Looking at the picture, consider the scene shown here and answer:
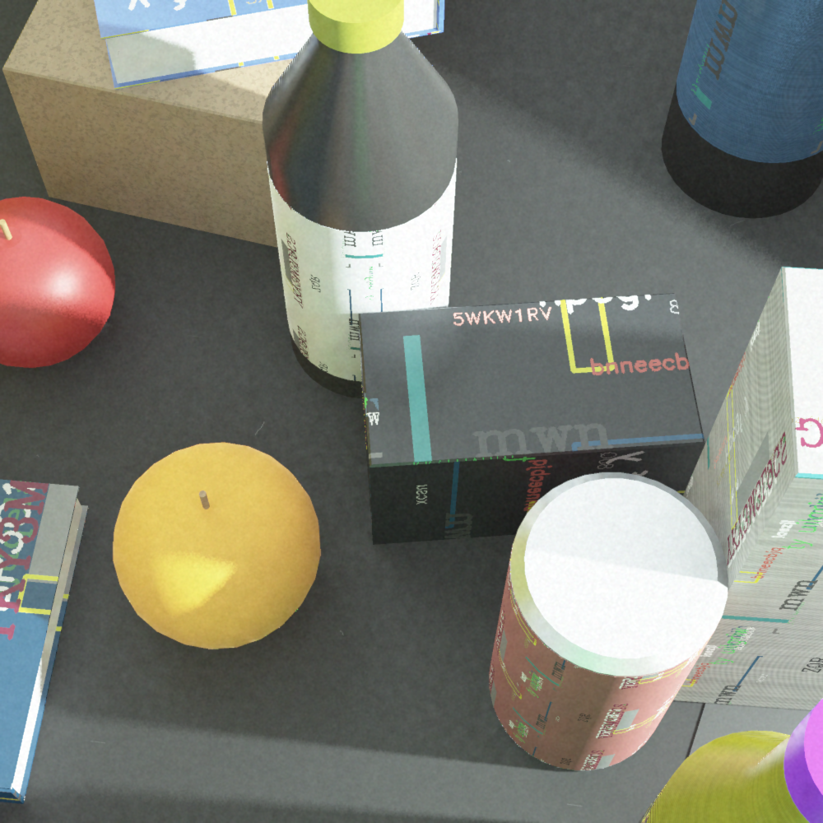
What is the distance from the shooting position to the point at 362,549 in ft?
1.814

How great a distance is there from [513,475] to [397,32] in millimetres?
164

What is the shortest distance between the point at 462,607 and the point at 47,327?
19.6 cm

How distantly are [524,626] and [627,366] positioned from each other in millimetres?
129

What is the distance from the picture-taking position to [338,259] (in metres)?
0.495

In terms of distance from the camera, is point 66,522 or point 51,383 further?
point 51,383

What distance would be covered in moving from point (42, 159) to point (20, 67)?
0.057m

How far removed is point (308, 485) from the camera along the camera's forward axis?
1.856 feet

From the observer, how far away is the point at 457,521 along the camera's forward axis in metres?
0.539

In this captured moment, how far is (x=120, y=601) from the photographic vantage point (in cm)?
54.2

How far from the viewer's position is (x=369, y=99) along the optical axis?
443mm

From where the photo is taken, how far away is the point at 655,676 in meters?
0.412

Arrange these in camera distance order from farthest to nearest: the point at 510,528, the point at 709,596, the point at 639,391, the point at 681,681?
1. the point at 510,528
2. the point at 639,391
3. the point at 681,681
4. the point at 709,596

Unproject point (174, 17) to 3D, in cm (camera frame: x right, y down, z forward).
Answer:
(-9.0, -15.0, 53.1)

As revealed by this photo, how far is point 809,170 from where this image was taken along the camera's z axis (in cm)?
60.8

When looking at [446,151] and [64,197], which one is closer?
[446,151]

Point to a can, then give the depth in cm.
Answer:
[602,617], 41.2 cm

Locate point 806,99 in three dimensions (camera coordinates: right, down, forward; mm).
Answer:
(158, -125, 559)
